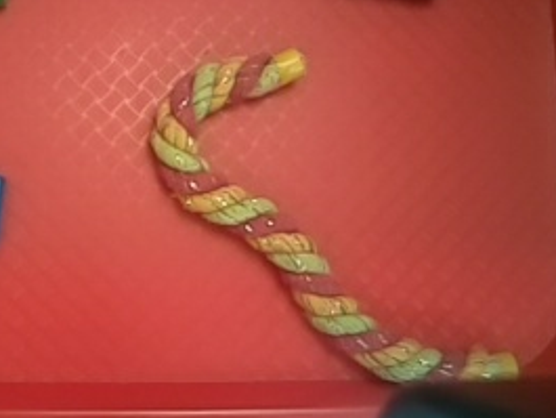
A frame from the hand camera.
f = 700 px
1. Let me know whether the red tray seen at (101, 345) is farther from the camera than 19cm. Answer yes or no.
yes
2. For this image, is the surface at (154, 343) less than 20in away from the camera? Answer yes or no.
yes
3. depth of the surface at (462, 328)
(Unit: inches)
11.2in
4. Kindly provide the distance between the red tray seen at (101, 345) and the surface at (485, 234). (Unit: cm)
15.4cm
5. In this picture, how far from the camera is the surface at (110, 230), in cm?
25.5cm
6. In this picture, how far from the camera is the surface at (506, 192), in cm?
29.3cm
